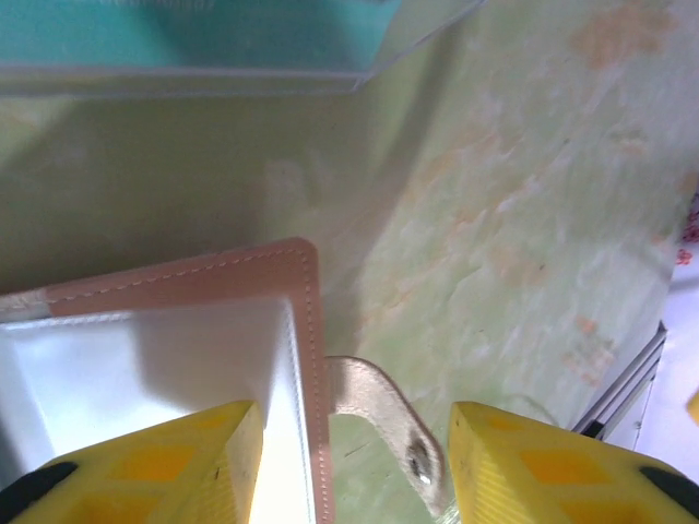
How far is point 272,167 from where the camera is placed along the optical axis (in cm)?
11.8

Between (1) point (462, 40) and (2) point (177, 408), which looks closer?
(2) point (177, 408)

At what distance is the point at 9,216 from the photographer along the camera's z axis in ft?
0.273

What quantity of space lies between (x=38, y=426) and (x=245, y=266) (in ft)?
0.184

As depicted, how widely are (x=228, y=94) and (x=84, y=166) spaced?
0.121 feet

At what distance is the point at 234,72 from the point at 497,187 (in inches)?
5.27

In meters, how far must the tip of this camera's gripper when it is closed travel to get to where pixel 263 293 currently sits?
0.034

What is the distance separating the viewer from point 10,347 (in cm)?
8.6

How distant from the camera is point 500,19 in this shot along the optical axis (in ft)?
0.544

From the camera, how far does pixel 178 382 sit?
0.342 ft

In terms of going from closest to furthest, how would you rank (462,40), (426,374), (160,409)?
(160,409) < (462,40) < (426,374)

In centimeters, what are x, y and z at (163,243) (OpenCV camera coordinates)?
(-4.5, -0.4, 10.4)

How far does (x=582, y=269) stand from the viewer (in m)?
0.299

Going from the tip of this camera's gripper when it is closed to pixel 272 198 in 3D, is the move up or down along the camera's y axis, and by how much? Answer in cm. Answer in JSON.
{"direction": "up", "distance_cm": 4.8}

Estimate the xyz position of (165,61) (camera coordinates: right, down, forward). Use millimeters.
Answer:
(-40, -43, 91)

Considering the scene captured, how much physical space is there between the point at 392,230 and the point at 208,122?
7.7cm

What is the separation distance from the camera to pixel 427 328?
0.190 meters

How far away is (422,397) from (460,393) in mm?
36

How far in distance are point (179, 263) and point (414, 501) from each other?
19.6 centimetres

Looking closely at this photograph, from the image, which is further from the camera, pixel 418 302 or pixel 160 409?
pixel 418 302

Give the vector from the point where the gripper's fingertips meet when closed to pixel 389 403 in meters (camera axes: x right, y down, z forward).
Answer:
(0.010, 0.010, 0.024)

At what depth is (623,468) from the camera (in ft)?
0.207

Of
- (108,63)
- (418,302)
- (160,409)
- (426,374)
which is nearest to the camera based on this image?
(108,63)

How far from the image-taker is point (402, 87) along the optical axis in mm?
142

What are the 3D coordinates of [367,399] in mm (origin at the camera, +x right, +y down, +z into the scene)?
(5, 41, 127)

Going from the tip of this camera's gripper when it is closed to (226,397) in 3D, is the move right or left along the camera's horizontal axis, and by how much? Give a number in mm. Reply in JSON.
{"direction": "left", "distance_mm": 33}
